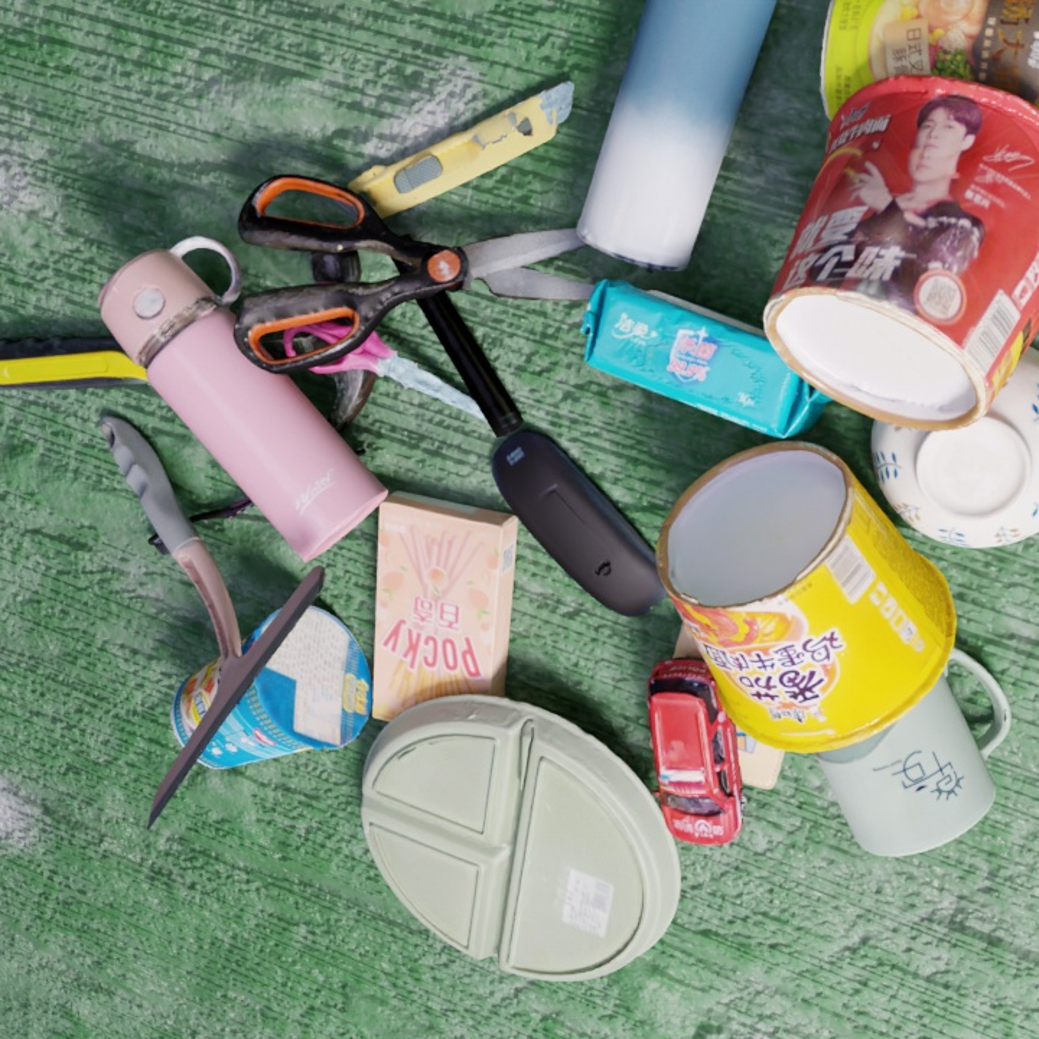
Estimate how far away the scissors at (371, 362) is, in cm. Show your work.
Opposite edges: (288, 351), (478, 405)
Actual size across the line of sight ≈ 11.7 cm
Size in pixels = √((478 - 288)² + (405 - 351)²) = 198 px
Focal length ≈ 1320 px
Depth = focal length · actual size / size in pixels = 1320 · 11.7 / 198 = 78.0 cm
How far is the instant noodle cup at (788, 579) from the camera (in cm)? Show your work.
Opposite edges: (733, 455), (874, 735)
Actual size across the line of sight ≈ 16.3 cm
Size in pixels = √((874 - 733)² + (735 - 455)²) = 313 px
Depth = focal length · actual size / size in pixels = 1320 · 16.3 / 313 = 68.7 cm
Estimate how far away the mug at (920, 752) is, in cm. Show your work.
Opposite edges: (847, 825), (1008, 702)
Actual size across the line of sight ≈ 11.3 cm
Size in pixels = √((1008 - 847)² + (825 - 702)²) = 203 px
Depth = focal length · actual size / size in pixels = 1320 · 11.3 / 203 = 73.5 cm
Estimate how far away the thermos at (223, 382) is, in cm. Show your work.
Opposite edges: (145, 253), (338, 542)
Actual size across the line of sight ≈ 20.7 cm
Size in pixels = √((338 - 145)² + (542 - 253)²) = 348 px
Depth = focal length · actual size / size in pixels = 1320 · 20.7 / 348 = 78.5 cm
